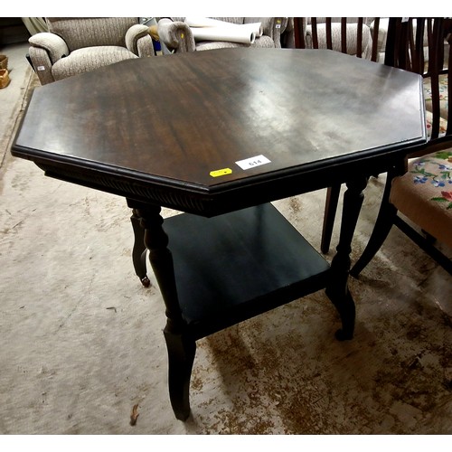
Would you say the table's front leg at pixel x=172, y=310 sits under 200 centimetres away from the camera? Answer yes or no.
yes
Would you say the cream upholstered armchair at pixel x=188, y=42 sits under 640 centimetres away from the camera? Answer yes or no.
yes
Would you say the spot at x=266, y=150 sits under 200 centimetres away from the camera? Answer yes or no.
yes
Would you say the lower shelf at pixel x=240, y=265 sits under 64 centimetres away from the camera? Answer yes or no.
no
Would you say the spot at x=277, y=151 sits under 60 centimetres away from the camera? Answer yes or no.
no
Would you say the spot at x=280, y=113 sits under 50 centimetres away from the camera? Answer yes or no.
no
